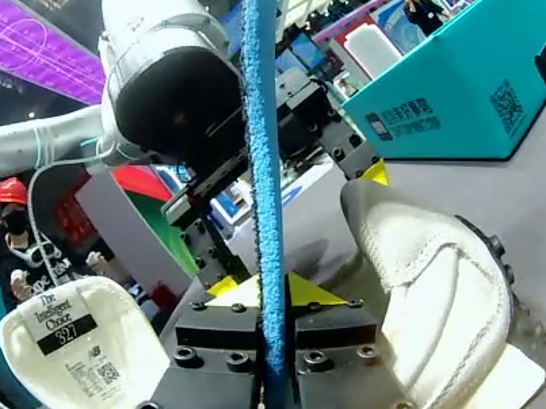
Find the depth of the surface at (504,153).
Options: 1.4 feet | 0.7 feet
0.7 feet
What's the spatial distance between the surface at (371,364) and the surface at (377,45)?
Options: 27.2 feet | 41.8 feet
27.2 feet
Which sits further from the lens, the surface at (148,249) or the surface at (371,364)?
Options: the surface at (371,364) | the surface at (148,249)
the surface at (148,249)
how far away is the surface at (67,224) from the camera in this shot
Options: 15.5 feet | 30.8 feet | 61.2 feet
15.5 feet
